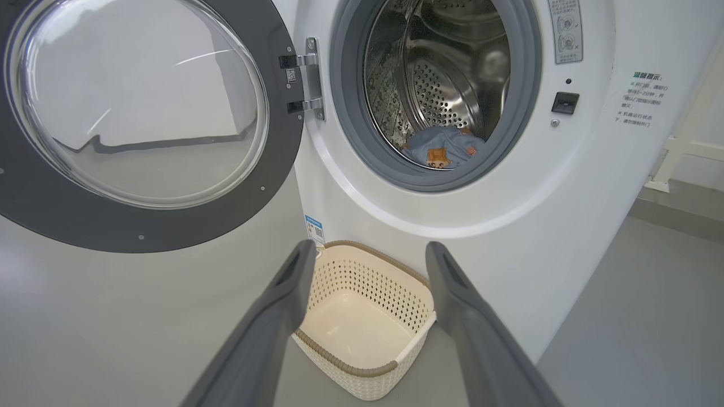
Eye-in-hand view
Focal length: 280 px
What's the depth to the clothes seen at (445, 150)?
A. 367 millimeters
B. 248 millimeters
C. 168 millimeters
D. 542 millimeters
D.
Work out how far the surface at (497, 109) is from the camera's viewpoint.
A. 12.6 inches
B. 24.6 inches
B.
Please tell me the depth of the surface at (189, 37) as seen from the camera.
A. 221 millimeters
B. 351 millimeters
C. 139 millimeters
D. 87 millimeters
B.
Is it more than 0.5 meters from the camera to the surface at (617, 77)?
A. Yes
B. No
B.
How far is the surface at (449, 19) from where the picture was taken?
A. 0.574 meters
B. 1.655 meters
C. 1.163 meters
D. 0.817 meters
A.
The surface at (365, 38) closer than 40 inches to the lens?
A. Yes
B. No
A.
